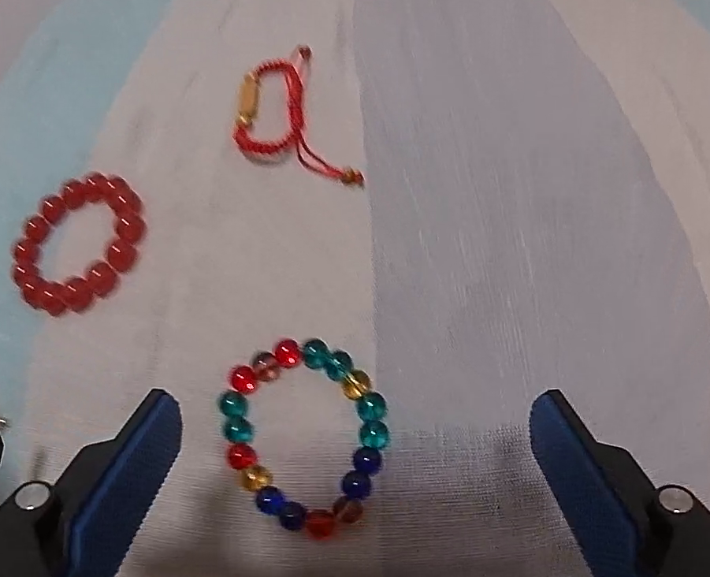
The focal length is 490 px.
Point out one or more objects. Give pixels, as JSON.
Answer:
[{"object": "multicoloured bead bracelet", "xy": [305, 437]}]

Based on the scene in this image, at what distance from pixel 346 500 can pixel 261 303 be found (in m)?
0.080

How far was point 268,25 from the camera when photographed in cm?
28.1

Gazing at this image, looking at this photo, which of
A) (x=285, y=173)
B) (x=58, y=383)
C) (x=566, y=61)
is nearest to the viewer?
(x=58, y=383)

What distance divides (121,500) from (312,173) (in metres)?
0.163

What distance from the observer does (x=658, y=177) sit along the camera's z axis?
207 millimetres

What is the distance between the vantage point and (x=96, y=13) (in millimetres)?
324

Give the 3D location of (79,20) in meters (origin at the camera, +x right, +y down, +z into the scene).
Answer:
(-0.239, -0.228, 0.323)

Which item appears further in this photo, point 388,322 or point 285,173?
point 285,173

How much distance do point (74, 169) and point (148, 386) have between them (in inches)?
5.38

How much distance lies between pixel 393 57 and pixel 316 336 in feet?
0.560

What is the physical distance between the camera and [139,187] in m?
0.216

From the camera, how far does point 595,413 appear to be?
16.0 cm

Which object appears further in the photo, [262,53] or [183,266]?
[262,53]

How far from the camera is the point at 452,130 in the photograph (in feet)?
0.731

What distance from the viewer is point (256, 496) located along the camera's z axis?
0.153 m

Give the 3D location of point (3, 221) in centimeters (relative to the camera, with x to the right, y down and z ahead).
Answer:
(-19.3, -3.4, 21.4)

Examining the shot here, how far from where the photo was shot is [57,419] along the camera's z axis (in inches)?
6.55
